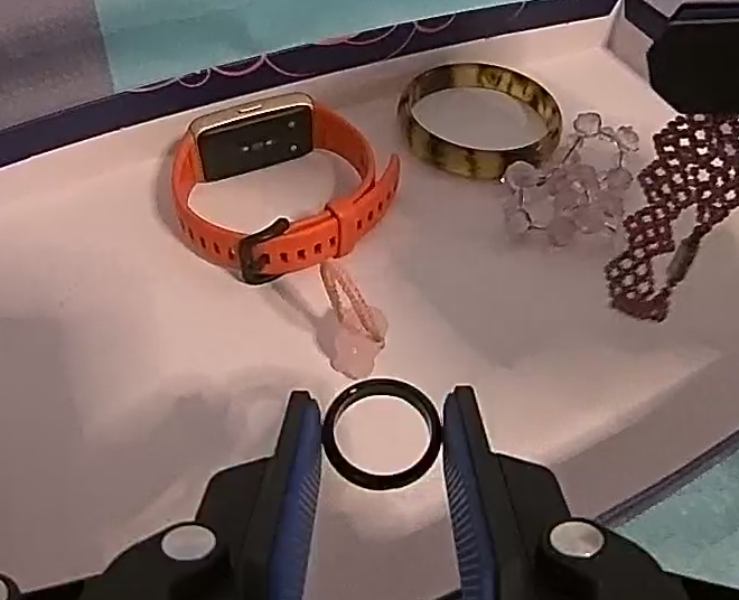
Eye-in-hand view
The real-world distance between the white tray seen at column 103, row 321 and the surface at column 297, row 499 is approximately 123 mm.
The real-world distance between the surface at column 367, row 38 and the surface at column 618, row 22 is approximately 125 mm.
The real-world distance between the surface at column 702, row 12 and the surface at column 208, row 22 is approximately 234 mm.
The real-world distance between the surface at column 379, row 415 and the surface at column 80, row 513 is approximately 85 mm.
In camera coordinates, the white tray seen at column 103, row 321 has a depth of 194 mm.
